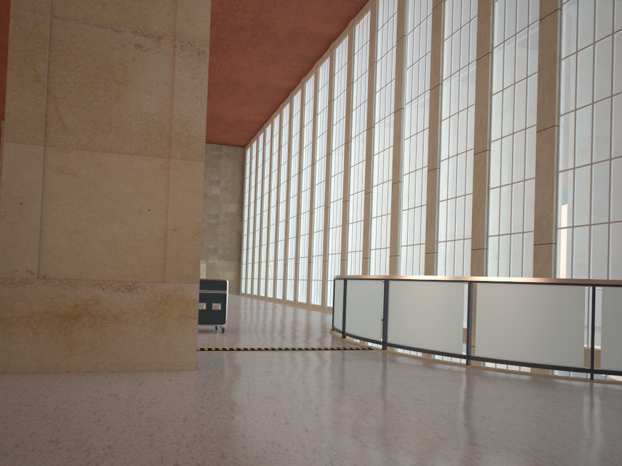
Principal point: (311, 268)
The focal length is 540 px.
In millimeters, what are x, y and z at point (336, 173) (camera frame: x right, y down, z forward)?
(1632, -5970, 33972)

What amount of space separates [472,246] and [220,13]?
2200 cm

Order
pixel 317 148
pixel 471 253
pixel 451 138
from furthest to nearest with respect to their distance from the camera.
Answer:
pixel 317 148
pixel 451 138
pixel 471 253

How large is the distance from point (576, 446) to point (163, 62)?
814 cm

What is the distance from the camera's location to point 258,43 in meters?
35.8

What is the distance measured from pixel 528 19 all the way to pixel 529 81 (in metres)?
2.06

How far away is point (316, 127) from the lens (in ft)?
125

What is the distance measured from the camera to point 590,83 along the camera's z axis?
14900 millimetres

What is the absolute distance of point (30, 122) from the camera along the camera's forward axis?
27.2 feet

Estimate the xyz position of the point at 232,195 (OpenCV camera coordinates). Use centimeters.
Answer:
(-922, -865, 6350)

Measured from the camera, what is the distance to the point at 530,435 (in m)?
5.68

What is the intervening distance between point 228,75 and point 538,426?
40310mm

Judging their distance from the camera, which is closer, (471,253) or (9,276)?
(9,276)

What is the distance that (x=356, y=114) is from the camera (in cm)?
3118

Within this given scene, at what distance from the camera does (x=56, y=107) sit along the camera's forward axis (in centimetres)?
845

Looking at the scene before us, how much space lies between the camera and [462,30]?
2109cm

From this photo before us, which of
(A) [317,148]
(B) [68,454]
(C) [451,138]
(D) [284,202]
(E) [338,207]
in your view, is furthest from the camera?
(D) [284,202]

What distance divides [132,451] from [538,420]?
4.58m

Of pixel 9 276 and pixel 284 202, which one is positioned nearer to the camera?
pixel 9 276

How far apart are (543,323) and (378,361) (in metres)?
3.17

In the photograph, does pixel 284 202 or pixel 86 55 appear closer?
pixel 86 55

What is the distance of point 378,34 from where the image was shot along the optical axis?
28714 millimetres

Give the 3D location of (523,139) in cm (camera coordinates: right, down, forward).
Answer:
(689, -419, 1745)
